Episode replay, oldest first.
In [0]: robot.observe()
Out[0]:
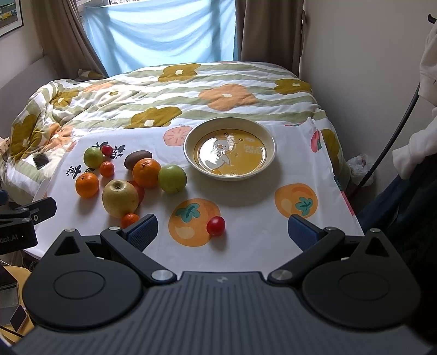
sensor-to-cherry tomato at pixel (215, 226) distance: 0.322 m
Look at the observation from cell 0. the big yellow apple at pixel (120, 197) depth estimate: 0.326 m
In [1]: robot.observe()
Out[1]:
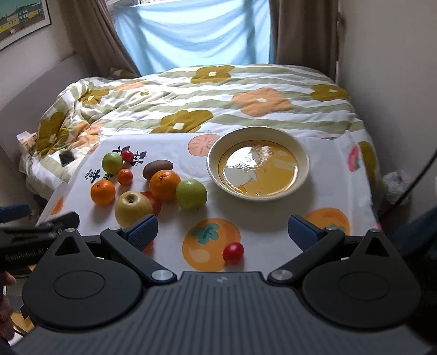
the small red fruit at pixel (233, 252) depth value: 0.278 m
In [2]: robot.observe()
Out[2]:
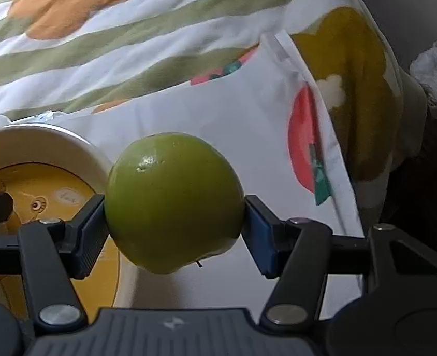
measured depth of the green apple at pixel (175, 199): 0.118 m
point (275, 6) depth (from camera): 0.568 m
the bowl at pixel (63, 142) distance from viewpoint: 0.243 m
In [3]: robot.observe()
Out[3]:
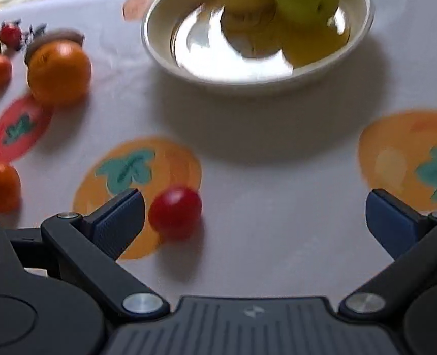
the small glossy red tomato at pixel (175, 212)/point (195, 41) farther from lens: point (195, 41)
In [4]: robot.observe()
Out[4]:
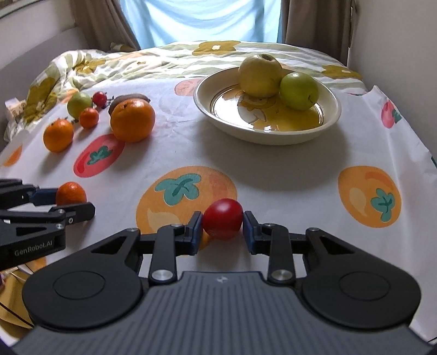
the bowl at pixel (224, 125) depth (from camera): 0.210 m
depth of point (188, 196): 0.191 m
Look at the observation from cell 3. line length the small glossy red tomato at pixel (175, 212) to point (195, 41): 0.175 m
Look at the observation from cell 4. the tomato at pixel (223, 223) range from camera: 0.130 m
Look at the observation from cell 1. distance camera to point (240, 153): 0.439 m
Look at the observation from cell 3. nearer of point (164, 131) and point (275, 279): point (275, 279)
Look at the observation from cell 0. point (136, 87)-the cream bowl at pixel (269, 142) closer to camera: the cream bowl at pixel (269, 142)
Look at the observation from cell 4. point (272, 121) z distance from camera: 0.252 m
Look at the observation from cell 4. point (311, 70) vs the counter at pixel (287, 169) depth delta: 0.614 m
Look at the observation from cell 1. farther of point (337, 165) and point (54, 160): point (54, 160)
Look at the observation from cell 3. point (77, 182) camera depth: 0.274 m
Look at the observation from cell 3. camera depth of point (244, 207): 0.238 m
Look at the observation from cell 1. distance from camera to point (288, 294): 0.047 m
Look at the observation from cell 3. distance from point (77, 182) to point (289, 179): 0.155 m
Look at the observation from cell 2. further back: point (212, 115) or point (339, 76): point (339, 76)
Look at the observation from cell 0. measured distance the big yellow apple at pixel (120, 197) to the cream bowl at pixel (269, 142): 0.331 m
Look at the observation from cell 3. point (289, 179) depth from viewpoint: 0.242 m
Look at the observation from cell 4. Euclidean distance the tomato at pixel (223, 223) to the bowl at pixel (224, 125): 0.114 m
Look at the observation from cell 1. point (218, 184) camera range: 0.350 m
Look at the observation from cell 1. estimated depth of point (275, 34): 1.242 m
